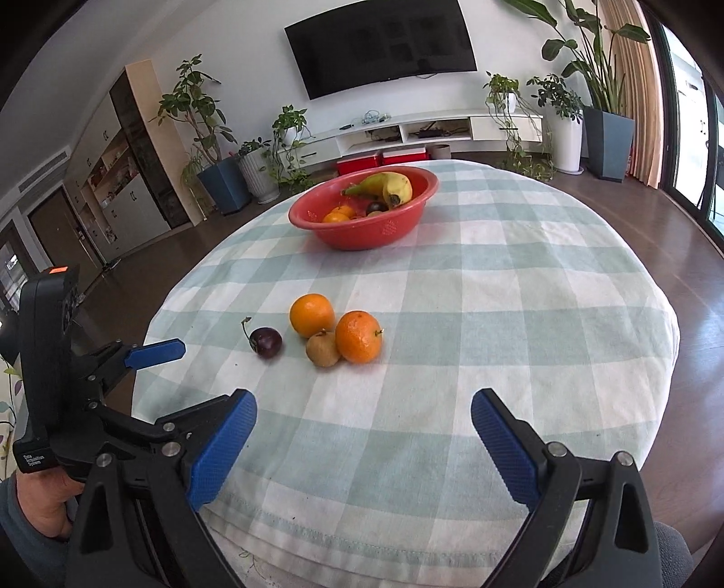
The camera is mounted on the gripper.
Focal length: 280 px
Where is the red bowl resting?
The red bowl is on the table covered with a checked cloth.
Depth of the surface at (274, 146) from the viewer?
Along the camera's viewing axis, the surface at (274, 146) is 1941 mm out.
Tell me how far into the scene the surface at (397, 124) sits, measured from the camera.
The depth of the surface at (397, 124) is 1586 mm.
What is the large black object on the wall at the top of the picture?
A flat-screen television
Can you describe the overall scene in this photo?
A round table with a pale checked cloth stands in a living room, with some fruit on the cloth and more in a bowl. Black gripper jaws with blue pads reach in from the bottom of the view. Behind the table are potted plants, a white cabinet and a wall-mounted screen.
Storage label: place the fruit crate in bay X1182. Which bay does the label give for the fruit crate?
Bay X1182
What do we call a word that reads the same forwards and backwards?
A palindrome
